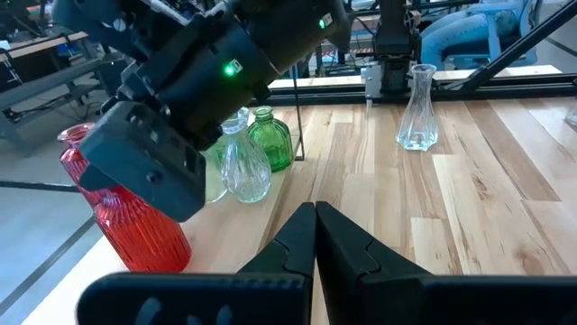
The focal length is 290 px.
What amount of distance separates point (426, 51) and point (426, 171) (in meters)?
1.543

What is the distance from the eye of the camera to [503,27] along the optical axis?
1607 mm

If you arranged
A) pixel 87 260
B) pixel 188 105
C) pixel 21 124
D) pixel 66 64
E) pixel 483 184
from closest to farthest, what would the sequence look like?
pixel 188 105 → pixel 87 260 → pixel 483 184 → pixel 21 124 → pixel 66 64

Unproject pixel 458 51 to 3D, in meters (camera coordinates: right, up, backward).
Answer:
(0.996, 0.677, -1.717)

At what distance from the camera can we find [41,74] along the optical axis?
3121 mm

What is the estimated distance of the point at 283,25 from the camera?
16.1 centimetres

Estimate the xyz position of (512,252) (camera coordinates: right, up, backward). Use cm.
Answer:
(23.6, -9.2, -30.7)

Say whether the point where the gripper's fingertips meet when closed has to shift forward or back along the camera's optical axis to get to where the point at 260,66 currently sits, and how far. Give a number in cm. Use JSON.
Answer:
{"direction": "forward", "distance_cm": 6.0}

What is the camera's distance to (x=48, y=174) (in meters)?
2.363

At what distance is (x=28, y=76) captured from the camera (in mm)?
2961

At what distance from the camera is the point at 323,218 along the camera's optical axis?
89 millimetres

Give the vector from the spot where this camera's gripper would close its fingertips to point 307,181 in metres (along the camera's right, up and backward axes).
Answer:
(0.017, -0.005, -0.349)

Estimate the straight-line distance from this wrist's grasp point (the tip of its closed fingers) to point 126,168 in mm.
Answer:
78

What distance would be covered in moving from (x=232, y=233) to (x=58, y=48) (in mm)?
4180

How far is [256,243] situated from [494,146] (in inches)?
16.12

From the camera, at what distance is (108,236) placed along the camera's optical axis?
0.252 metres

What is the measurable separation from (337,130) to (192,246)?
36.6 centimetres

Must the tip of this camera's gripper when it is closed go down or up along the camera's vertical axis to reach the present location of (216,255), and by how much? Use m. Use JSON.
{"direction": "down", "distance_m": 0.074}

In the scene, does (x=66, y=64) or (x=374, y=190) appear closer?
(x=374, y=190)

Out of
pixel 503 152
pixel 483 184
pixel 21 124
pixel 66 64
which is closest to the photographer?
pixel 483 184

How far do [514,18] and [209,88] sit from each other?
2036 mm

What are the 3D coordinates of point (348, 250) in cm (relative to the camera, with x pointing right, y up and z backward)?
(1.4, -2.0, -6.9)

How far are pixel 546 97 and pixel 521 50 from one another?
120mm

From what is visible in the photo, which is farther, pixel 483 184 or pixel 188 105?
pixel 483 184

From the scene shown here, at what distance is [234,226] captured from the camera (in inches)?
13.10

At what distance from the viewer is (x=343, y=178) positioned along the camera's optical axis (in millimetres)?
450

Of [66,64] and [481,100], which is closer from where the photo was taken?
[481,100]
